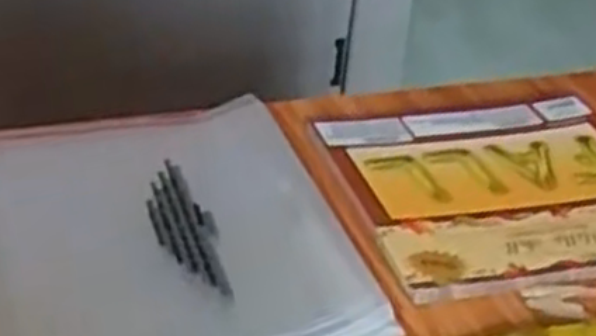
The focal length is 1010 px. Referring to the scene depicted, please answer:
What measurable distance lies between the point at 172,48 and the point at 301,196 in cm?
137.4

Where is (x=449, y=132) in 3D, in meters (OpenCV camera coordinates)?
(0.094, -0.022, 0.638)

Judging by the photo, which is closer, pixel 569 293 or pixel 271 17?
pixel 569 293

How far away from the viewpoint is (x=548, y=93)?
2.291ft

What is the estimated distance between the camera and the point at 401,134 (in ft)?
2.063

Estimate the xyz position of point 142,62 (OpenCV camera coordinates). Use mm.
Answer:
(-297, -201, 1911)

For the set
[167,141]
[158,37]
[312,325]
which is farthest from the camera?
[158,37]

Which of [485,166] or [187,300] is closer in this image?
[187,300]

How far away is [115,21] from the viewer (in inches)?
72.11

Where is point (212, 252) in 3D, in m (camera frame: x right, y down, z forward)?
(-0.044, 0.043, 0.525)

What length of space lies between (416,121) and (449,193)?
0.079 m

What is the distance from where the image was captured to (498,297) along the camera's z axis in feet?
1.721

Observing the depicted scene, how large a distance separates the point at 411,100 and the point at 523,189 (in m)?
0.119

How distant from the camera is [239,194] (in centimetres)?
56.4

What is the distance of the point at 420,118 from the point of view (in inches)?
25.36

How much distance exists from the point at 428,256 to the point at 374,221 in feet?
0.118

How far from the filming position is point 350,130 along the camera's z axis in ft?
2.061

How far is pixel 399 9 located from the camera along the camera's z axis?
6.220ft

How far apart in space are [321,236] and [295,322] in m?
0.066

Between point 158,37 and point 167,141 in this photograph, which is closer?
point 167,141

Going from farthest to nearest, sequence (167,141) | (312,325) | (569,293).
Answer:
1. (167,141)
2. (569,293)
3. (312,325)

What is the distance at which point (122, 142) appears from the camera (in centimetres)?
59.5

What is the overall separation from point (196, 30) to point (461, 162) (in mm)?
1311
